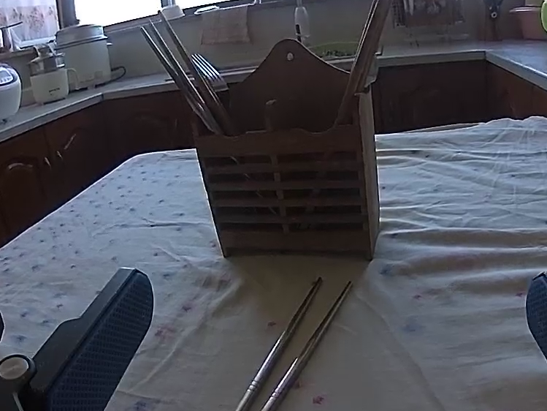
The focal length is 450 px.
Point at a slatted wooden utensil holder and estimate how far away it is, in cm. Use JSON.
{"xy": [288, 186], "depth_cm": 36.7}
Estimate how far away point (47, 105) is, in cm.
145.7
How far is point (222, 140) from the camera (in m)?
0.37
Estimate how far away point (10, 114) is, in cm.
119.3
